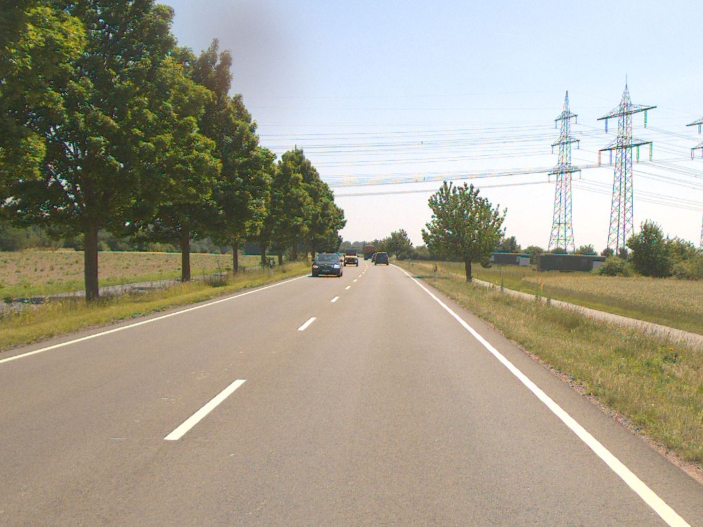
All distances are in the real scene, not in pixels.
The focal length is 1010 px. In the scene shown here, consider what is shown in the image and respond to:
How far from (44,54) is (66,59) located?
35 cm

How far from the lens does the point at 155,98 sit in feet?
105

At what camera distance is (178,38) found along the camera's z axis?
31.8m

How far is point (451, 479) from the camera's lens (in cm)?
688

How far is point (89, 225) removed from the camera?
32.5 metres

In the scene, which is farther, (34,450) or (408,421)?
(408,421)

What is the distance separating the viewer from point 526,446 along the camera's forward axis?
813 cm

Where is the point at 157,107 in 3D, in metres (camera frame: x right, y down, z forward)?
(-6.49, -5.01, 34.32)

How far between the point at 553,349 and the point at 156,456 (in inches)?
378

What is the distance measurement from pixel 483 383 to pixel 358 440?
4.04 metres

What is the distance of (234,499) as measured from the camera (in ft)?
20.9

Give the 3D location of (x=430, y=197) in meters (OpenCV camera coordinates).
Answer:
(5.61, -4.48, 70.90)

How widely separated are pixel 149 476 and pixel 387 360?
7.92m

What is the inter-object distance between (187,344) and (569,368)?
6594 millimetres

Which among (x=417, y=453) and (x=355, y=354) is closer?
(x=417, y=453)

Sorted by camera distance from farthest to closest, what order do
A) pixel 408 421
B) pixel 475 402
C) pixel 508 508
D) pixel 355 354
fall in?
pixel 355 354 > pixel 475 402 > pixel 408 421 > pixel 508 508

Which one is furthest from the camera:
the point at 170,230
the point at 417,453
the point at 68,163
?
the point at 170,230

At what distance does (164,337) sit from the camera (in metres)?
18.4

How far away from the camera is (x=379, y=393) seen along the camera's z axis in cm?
1115

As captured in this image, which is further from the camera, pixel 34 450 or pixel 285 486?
pixel 34 450

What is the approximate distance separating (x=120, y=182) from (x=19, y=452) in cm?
2309

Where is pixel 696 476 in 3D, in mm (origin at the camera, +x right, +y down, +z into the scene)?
(2413, 1426, 6916)

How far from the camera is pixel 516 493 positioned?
6.60m
